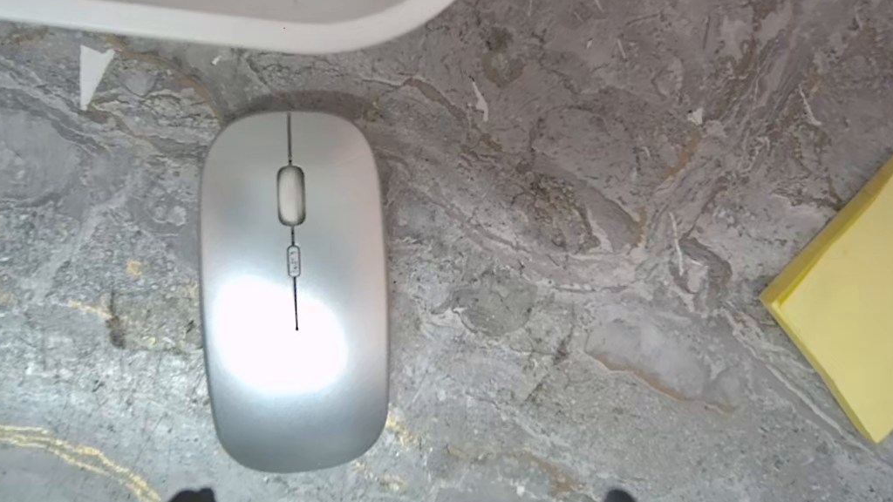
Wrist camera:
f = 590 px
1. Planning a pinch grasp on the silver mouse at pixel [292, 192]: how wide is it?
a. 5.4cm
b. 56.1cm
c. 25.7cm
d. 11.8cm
a
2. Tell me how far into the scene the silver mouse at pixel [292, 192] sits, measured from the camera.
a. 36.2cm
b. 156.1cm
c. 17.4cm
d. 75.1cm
c
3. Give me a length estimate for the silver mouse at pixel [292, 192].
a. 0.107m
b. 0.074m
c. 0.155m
a
